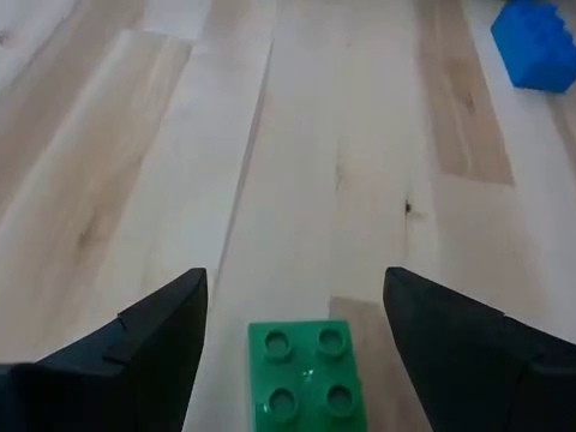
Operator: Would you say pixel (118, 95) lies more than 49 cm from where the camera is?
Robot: No.
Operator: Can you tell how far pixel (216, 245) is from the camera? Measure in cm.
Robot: 16.1 cm.
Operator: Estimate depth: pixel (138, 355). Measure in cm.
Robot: The depth is 6.0 cm.
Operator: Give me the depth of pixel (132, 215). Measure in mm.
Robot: That's 162 mm.
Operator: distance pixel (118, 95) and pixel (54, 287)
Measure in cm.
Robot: It comes to 11.2 cm.
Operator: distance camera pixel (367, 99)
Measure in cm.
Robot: Approximately 23.4 cm.
